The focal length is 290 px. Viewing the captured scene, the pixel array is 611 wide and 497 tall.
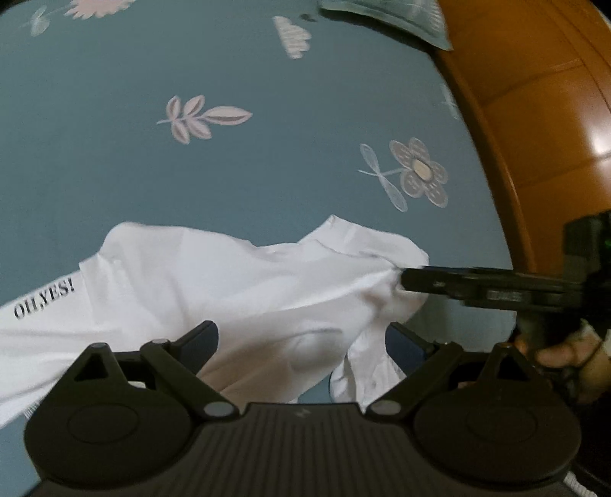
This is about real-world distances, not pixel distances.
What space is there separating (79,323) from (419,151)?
0.605 m

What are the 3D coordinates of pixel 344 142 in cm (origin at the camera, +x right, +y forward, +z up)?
(6.5, 41.1, 17.7)

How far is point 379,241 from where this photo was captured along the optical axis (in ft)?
1.177

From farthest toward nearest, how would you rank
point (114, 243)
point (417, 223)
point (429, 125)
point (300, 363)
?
1. point (429, 125)
2. point (417, 223)
3. point (300, 363)
4. point (114, 243)

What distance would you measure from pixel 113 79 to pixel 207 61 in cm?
14.2

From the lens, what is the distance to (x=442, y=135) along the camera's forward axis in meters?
0.567

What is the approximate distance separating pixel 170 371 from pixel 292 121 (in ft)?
1.242

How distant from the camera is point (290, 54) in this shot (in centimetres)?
40.2

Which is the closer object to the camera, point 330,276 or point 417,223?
point 330,276

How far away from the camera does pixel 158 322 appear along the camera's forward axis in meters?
0.243

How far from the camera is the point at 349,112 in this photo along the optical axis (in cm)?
43.2

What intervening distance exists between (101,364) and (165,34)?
0.470 m

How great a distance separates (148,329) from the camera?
0.238m

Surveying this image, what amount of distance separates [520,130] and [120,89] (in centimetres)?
85.8

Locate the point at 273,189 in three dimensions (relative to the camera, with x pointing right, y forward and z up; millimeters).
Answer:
(-36, 340, 83)

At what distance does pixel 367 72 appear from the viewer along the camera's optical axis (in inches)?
19.13

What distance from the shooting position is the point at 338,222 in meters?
0.364

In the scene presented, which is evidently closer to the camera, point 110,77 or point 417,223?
point 110,77

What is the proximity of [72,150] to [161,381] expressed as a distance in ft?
1.037

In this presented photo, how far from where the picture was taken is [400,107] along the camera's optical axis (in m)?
0.509

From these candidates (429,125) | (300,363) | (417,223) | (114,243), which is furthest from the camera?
(429,125)

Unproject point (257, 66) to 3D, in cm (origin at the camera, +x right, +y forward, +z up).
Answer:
(-6.9, 36.5, 29.7)

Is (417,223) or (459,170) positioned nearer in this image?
(417,223)
